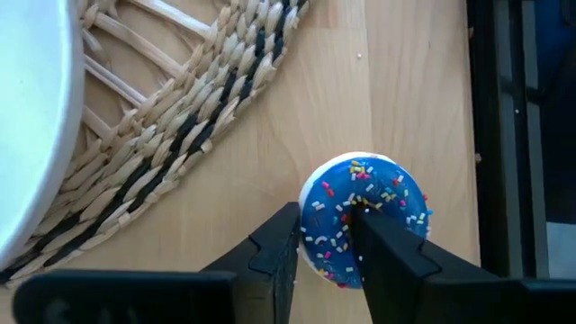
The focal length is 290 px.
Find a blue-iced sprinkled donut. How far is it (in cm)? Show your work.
Pixel: (361, 176)
Opposite edges: (304, 255), (408, 173)
Span in pixels = sqrt((408 - 304)^2 + (255 - 173)^2) = 132 px
Actual span: about 4.4 cm
Depth = focal length * actual span / span in pixels = 290 * 4.4 / 132 = 9.7 cm
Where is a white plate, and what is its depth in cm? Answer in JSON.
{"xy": [40, 44], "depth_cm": 9.1}
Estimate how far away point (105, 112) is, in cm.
10.4
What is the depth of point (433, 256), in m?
0.07
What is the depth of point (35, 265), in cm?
9.7
